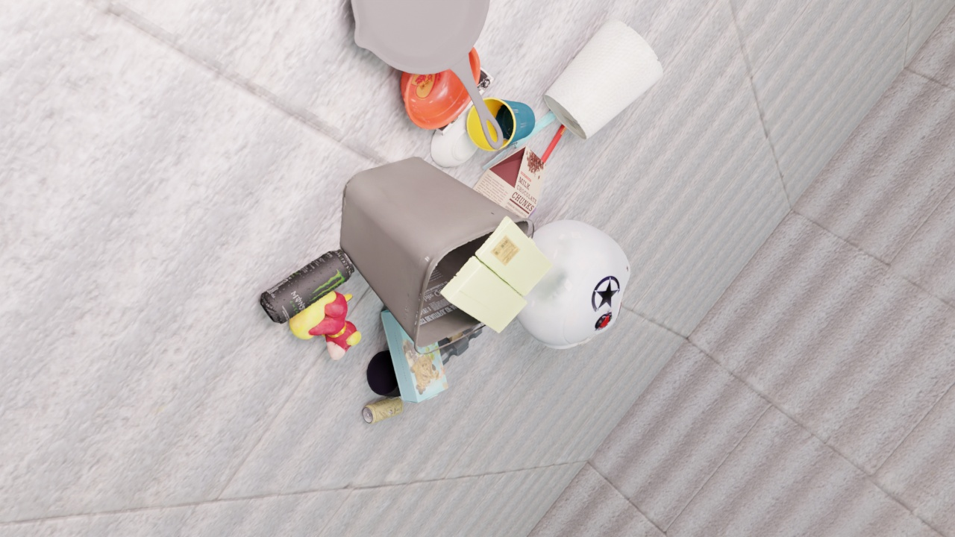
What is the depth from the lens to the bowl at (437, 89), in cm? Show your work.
Opposite edges: (402, 99), (481, 72)
Physical span across the view ≈ 11.5 cm
Span in the image = sqrt((481 - 402)^2 + (99 - 72)^2) = 83 px
Focal length ≈ 680 px
Distance from the camera = focal length * physical span / span in the image = 680 * 11.5 / 83 = 94.2 cm
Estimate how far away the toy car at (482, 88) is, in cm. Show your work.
Opposite edges: (489, 73), (442, 134)
Physical span across the view ≈ 11.2 cm
Span in the image = sqrt((489 - 442)^2 + (134 - 73)^2) = 77 px
Distance from the camera = focal length * physical span / span in the image = 680 * 11.2 / 77 = 98.9 cm
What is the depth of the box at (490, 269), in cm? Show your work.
Opposite edges: (532, 238), (466, 314)
Physical span across the view ≈ 13.8 cm
Span in the image = sqrt((532 - 466)^2 + (314 - 238)^2) = 101 px
Distance from the camera = focal length * physical span / span in the image = 680 * 13.8 / 101 = 92.9 cm
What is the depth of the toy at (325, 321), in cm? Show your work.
Opposite edges: (292, 334), (351, 294)
Physical span across the view ≈ 11.2 cm
Span in the image = sqrt((351 - 292)^2 + (334 - 294)^2) = 71 px
Distance from the camera = focal length * physical span / span in the image = 680 * 11.2 / 71 = 107.3 cm
